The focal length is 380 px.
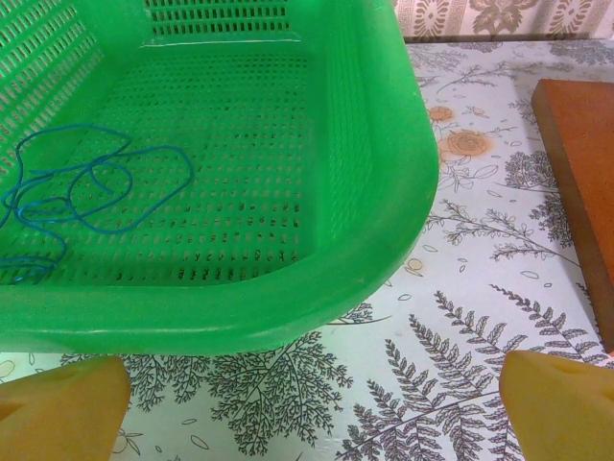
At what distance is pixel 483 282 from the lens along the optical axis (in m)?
0.191

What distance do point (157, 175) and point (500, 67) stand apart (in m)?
0.303

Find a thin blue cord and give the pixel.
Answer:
(72, 201)

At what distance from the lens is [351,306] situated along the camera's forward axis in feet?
0.292

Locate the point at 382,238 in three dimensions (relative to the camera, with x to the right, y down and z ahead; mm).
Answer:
(18, 2, 92)

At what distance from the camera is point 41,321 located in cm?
8.1

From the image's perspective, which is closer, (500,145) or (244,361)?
(244,361)

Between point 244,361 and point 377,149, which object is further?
point 244,361

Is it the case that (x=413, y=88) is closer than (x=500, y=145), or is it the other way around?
(x=413, y=88)

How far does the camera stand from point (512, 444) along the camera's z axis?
0.474 ft

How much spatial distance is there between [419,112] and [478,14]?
0.349 m

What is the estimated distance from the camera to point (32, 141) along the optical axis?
0.259 meters

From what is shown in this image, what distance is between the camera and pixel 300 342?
17.5cm

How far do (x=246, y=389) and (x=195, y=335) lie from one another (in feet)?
0.315

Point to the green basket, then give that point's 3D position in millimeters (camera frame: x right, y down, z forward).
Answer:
[384, 211], at (19, -5, 96)

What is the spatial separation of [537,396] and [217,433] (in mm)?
122

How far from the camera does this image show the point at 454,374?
16.3 centimetres

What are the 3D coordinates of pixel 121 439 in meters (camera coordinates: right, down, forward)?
(-0.077, 0.085, 0.151)

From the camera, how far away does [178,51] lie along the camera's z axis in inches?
14.09
